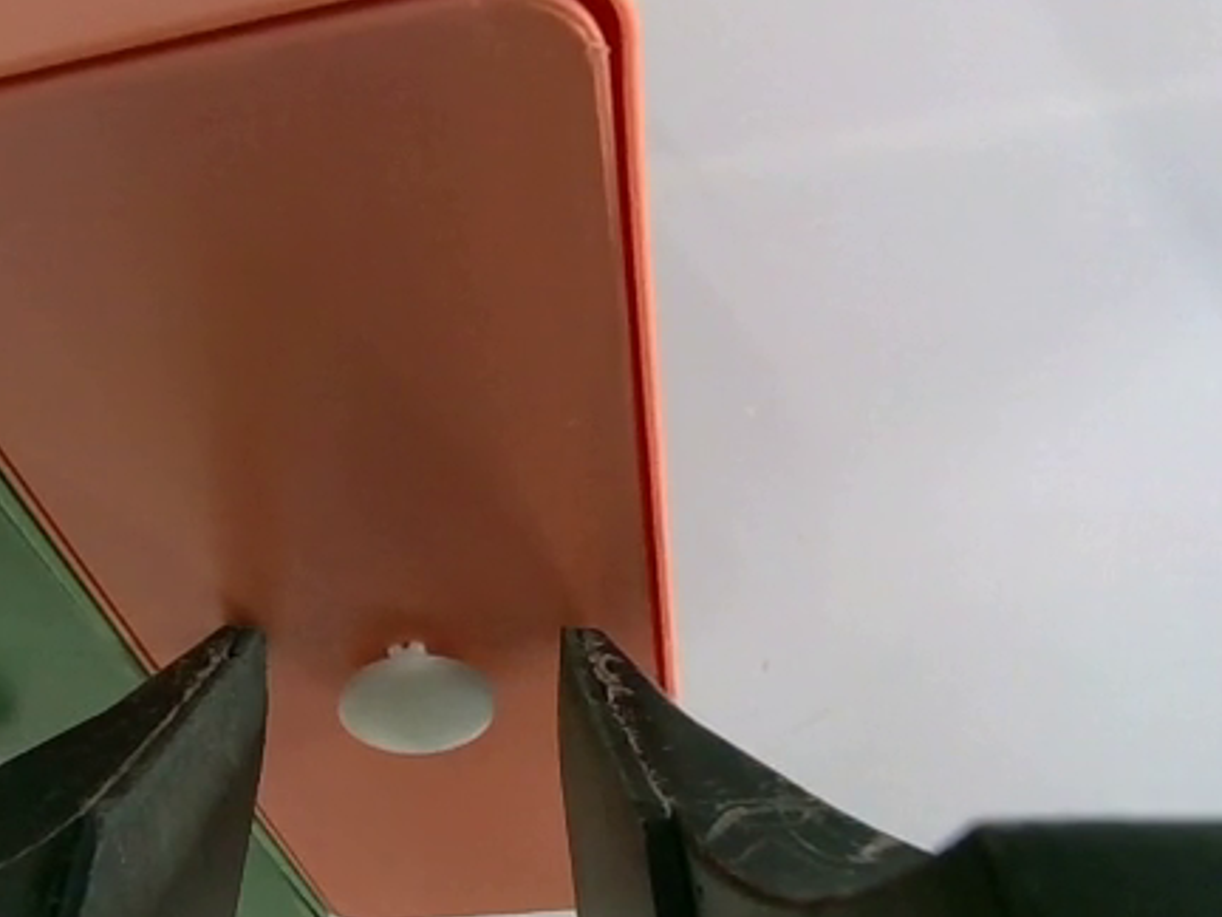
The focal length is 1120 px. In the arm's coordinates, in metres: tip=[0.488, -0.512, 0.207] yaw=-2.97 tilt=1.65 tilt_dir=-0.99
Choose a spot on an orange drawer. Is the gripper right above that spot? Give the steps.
Orange drawer: pixel (272, 318)
Going straight down, the gripper lands at: (380, 652)
Gap right in the image ≈ -0.053 m
Gap up in the image ≈ -0.024 m (measured parallel to the ground, though from here the point appears above the landing spot)
Image right, in the arm's axes = (cos(yaw), sin(yaw)) = (cos(-2.97), sin(-2.97)) = (-0.985, -0.171)
Image up, in the arm's axes = (-sin(yaw), cos(yaw)) = (0.171, -0.985)
Move = gap right · image right + gap up · image up = -0.053 · (-0.985, -0.171) + (-0.024) · (0.171, -0.985) = (0.048, 0.033) m
Target = tip + move = (0.488, -0.512) + (0.048, 0.033) = (0.536, -0.479) m
Distance to move = √(0.048² + 0.033²) = 0.058 m
Lined up (within 0.02 m)? 0.058 ≥ 0.02, so no
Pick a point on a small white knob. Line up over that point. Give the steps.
Small white knob: pixel (411, 697)
Going straight down, the gripper lands at: (380, 652)
Gap right in the image ≈ 0.004 m
Gap up in the image ≈ -0.008 m
Image right, in the arm's axes = (cos(yaw), sin(yaw)) = (cos(-2.97), sin(-2.97)) = (-0.985, -0.171)
Image up, in the arm's axes = (-sin(yaw), cos(yaw)) = (0.171, -0.985)
Move = gap right · image right + gap up · image up = 0.004 · (-0.985, -0.171) + (-0.008) · (0.171, -0.985) = (-0.005, 0.007) m
Target = tip + move = (0.488, -0.512) + (-0.005, 0.007) = (0.483, -0.505) m
Distance to move = √((-0.005)² + 0.007²) = 0.009 m
Lined up to begin with (within 0.02 m)? 0.009 < 0.02, so yes
